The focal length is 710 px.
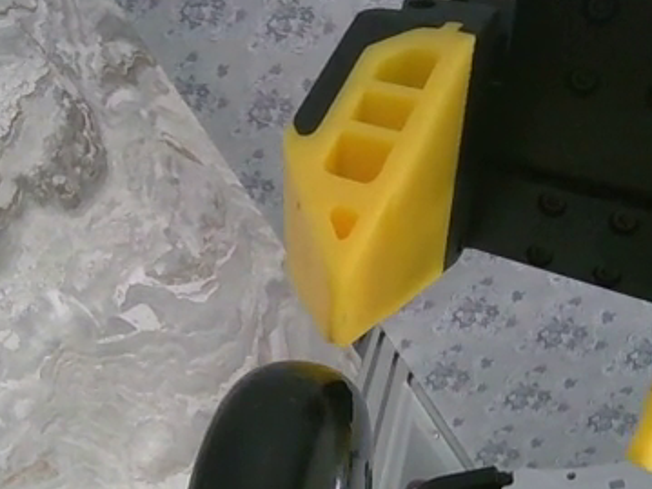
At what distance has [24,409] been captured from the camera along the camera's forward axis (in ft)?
1.155

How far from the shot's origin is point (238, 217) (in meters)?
0.629

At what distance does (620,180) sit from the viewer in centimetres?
14.0

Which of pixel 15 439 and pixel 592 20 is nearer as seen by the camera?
pixel 592 20

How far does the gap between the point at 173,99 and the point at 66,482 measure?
1.202 feet

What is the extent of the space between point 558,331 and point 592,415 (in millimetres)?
104

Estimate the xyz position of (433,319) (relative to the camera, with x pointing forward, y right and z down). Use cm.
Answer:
(75.1, 10.9, 7.7)

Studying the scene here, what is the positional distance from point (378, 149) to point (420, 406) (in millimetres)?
683

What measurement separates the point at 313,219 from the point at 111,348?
35.0 cm

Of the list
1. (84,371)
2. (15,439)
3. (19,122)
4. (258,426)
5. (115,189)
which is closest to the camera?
(258,426)

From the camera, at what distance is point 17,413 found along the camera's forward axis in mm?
348

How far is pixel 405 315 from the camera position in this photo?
0.758 m

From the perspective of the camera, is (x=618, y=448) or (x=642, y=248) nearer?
(x=642, y=248)

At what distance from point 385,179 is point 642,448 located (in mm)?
53

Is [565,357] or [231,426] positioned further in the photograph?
[565,357]

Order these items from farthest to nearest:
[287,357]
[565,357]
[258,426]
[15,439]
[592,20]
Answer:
[565,357] > [287,357] > [15,439] > [592,20] > [258,426]

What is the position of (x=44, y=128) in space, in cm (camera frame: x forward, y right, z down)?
(46.1, -18.8, -7.8)

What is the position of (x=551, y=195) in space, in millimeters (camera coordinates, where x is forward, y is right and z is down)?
(147, 44, -9)

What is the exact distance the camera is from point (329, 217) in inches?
4.35

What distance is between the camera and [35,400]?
36.1 cm

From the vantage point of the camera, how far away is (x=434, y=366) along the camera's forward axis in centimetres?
77.4

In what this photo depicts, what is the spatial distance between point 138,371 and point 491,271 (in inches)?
15.66

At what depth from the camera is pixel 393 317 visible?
30.05 inches
